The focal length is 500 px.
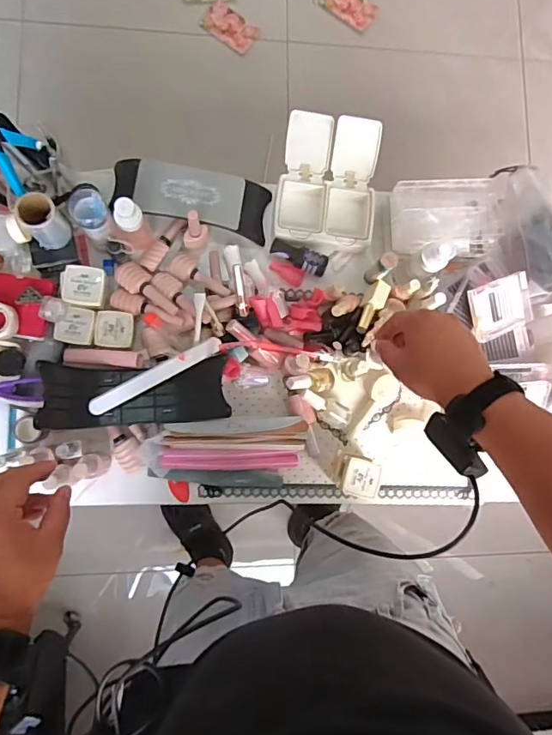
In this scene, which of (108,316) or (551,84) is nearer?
(108,316)

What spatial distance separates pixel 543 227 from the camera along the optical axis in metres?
0.659

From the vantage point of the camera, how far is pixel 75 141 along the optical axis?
1.496 metres

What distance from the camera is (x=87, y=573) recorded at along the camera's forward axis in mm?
1358

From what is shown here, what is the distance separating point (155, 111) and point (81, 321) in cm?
118.8

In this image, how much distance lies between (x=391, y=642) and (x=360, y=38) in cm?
169.8

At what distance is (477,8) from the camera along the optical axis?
4.859ft

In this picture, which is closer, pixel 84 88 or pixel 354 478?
pixel 354 478

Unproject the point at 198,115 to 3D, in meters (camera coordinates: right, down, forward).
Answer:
(-0.247, -0.807, 1.567)

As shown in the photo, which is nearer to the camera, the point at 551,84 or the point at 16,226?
the point at 16,226

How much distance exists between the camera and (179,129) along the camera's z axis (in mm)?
1574

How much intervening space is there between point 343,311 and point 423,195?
0.637 ft

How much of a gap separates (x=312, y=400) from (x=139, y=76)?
133.3 centimetres

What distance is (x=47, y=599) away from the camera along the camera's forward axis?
125.0 cm

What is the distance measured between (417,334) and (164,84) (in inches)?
55.11

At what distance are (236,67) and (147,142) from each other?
361mm

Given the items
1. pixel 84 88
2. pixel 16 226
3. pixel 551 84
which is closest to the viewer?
pixel 16 226

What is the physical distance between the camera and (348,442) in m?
0.684

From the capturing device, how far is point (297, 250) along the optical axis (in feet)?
2.209

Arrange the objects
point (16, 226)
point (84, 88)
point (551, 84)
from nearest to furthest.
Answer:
point (16, 226)
point (84, 88)
point (551, 84)

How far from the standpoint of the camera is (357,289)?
70.5 centimetres

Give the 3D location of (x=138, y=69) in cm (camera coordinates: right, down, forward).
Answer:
(-41.5, -89.9, 147.8)

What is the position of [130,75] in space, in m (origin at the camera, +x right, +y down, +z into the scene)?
(-0.438, -0.884, 1.478)
